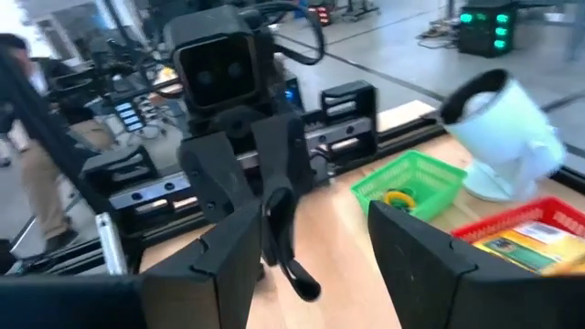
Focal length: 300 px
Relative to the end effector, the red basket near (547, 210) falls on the right.
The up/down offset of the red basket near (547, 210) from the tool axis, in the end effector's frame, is 5.5 inches down.
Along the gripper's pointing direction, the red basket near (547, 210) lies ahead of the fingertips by 9.7 inches.
